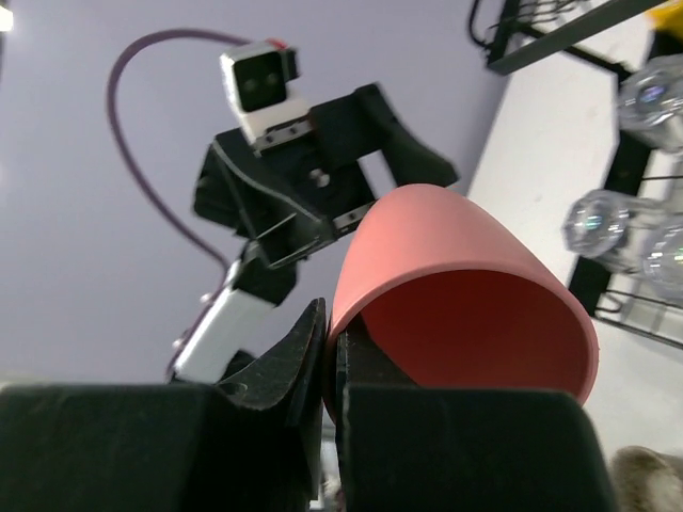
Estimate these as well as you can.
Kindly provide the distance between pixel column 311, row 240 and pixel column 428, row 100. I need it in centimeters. around 68.0 cm
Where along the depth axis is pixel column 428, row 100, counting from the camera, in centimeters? around 83.7 cm
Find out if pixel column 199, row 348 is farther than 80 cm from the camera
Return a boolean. false
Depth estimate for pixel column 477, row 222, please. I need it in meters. around 0.135 m
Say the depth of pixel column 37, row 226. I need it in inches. around 29.4 in
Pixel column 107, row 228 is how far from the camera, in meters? around 0.770 m
